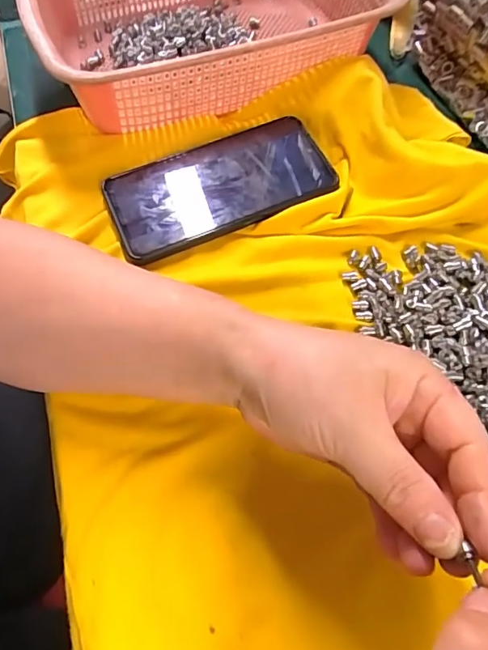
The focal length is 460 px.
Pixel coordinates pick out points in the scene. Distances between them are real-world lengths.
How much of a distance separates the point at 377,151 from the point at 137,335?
0.23 metres

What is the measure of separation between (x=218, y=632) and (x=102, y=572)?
0.199 feet

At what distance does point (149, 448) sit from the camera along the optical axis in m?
0.26

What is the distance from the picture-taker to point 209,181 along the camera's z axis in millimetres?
336

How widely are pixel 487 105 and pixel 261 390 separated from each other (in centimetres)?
32.6

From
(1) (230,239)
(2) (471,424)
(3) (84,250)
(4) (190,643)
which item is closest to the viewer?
(2) (471,424)

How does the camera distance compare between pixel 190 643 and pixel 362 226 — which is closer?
pixel 190 643

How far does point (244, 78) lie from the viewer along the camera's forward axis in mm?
350

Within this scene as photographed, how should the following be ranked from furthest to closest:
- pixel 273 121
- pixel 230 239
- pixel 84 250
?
1. pixel 273 121
2. pixel 230 239
3. pixel 84 250

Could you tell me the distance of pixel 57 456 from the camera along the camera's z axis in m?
0.26

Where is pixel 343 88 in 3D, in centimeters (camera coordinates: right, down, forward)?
(7.5, -18.0, 34.7)

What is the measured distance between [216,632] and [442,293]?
229mm

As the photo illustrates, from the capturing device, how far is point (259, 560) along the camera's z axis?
23.4cm

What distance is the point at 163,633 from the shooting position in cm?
22.2

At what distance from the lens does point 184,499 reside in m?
0.24

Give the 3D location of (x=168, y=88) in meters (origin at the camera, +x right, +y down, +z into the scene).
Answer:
(-0.056, -0.176, 0.331)

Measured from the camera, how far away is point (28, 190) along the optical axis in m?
0.34

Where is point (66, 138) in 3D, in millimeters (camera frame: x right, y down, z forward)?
(-145, -153, 358)

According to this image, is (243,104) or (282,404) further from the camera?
(243,104)

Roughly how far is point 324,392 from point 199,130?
255 millimetres

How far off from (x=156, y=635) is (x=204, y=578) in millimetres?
32

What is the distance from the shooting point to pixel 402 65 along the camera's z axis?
1.438ft

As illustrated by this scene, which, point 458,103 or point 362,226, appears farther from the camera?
point 458,103
